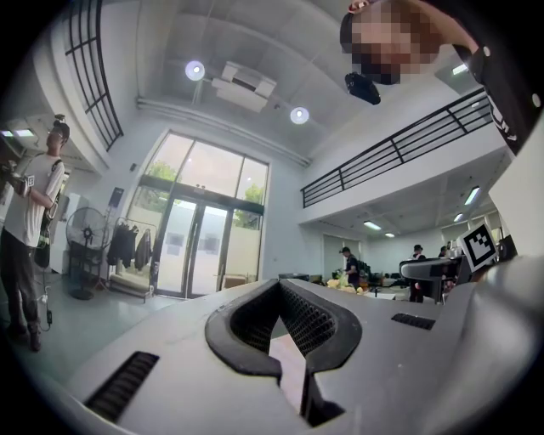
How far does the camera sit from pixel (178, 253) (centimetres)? 242.8 cm
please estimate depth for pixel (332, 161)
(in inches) 138.5 in
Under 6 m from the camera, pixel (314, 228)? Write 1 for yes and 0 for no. 1
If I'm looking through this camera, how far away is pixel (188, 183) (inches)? 113.0 in
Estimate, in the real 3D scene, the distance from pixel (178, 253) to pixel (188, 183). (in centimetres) 174.6 cm
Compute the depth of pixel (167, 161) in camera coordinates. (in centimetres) 266.5 cm
